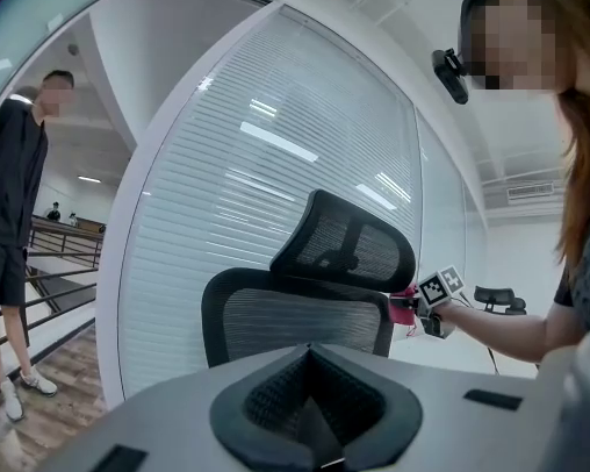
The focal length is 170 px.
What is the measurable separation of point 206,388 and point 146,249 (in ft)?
1.213

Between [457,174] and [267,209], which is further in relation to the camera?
[457,174]

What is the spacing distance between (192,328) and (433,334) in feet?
1.856

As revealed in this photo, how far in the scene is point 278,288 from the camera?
0.336 m

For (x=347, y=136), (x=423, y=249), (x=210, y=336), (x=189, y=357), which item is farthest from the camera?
(x=423, y=249)

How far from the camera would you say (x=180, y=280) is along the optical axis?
33.2 centimetres

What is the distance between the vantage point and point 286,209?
1.561 feet

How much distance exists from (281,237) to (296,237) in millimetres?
201

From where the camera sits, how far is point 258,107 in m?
0.471

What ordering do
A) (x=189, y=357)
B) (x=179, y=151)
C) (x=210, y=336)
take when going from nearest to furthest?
(x=210, y=336) → (x=189, y=357) → (x=179, y=151)

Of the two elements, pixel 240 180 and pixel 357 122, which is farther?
pixel 357 122

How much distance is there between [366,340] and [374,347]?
5.1 centimetres

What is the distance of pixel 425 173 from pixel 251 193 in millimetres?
1089

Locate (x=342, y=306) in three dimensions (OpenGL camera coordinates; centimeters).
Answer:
(11.7, -17.5, -40.6)

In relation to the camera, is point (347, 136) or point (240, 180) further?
point (347, 136)

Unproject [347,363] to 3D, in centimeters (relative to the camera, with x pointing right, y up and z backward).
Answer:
(2.7, -6.6, -7.5)

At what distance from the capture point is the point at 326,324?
38.1 cm

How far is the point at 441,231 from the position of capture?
0.970 meters

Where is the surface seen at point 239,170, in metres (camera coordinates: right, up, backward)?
(-0.140, 0.167, -0.428)

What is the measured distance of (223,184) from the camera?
0.404m

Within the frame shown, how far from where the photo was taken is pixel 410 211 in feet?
2.600

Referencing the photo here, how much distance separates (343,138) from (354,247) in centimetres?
48.8

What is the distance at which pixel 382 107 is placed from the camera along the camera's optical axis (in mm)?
809
